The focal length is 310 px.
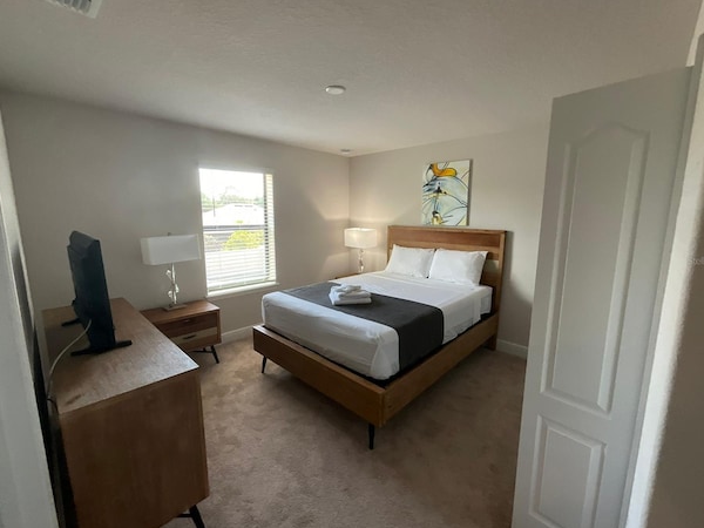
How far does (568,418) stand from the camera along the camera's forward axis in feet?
4.01

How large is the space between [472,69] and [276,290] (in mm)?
3175

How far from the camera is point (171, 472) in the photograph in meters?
1.36

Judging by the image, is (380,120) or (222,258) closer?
(380,120)

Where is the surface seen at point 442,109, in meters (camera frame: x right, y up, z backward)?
(0.75, 1.27, -2.48)

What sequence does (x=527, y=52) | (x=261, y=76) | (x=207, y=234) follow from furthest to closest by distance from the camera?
(x=207, y=234) > (x=261, y=76) > (x=527, y=52)

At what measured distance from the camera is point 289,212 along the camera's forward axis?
158 inches

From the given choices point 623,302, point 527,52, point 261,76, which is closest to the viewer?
point 623,302

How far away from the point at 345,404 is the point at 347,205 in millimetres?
3274

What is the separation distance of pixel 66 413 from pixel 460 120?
10.5 feet

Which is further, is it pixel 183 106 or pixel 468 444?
pixel 183 106

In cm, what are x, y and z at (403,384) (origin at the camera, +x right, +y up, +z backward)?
(35, -82, -208)

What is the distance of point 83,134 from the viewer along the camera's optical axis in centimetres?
253

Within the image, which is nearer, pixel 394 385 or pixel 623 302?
pixel 623 302

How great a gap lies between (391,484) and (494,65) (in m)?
2.46

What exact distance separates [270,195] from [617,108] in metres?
3.43

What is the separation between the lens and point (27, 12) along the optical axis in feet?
4.30

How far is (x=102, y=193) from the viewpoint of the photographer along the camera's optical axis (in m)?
2.67

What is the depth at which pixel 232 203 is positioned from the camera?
355 cm

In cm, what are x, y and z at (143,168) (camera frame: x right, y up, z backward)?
(-193, 89, -286)

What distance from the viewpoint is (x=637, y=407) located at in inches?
42.0

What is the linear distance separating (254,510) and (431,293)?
213cm

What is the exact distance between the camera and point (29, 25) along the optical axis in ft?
4.60
